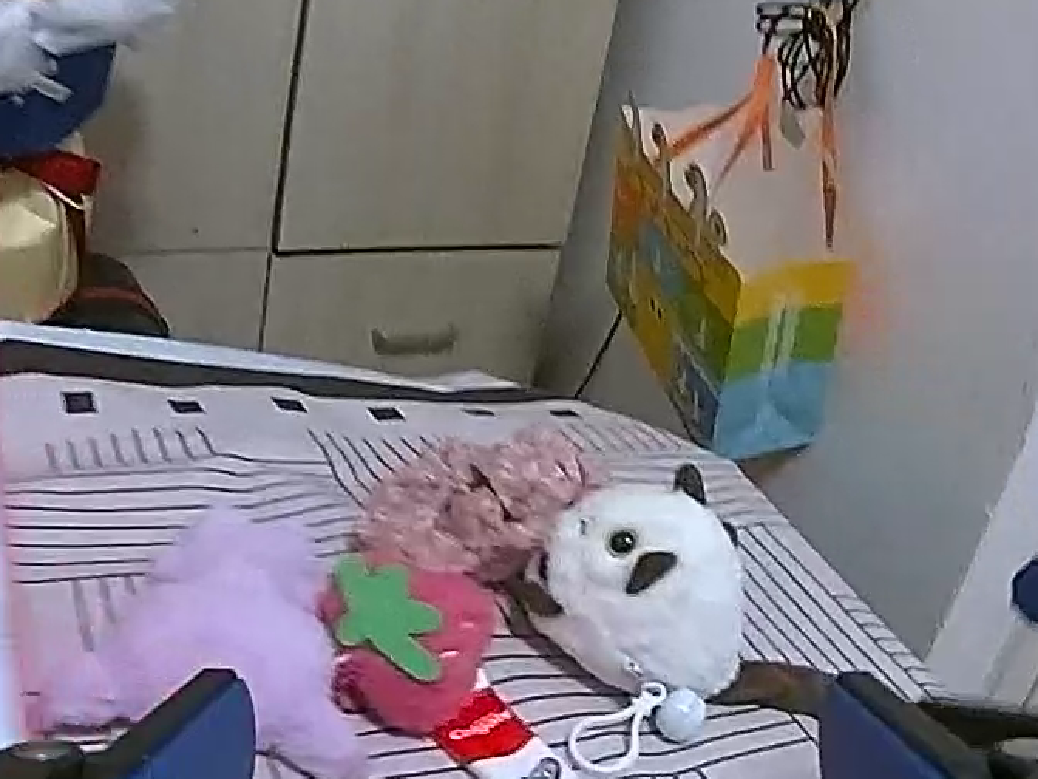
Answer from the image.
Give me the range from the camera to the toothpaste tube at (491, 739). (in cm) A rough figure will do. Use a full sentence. The z-distance from the camera to the toothpaste tube at (491, 739) is 38 cm.
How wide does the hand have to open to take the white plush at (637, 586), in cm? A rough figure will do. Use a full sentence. The real-world width of the white plush at (637, 586) is close to 7 cm.
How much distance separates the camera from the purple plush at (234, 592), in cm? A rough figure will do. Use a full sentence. The camera sees the purple plush at (234, 592) at a depth of 37 cm.
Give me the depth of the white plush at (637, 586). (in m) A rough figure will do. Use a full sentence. Relative to the camera, the white plush at (637, 586) sits at a depth of 0.40 m.
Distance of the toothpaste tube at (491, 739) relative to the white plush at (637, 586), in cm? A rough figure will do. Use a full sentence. The segment joining the white plush at (637, 586) and the toothpaste tube at (491, 739) has a length of 7 cm.
